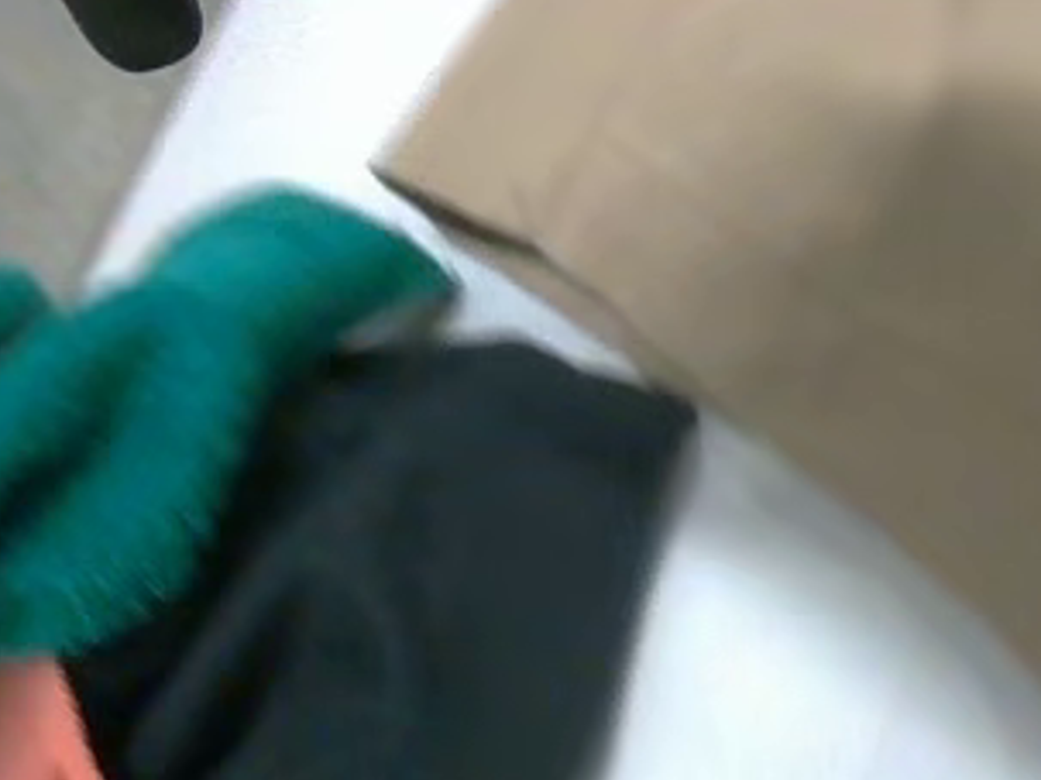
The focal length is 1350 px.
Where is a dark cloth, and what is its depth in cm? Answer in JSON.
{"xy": [420, 620], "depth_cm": 24.1}
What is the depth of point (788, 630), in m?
0.23
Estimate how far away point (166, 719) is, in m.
0.25
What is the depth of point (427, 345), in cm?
32.4
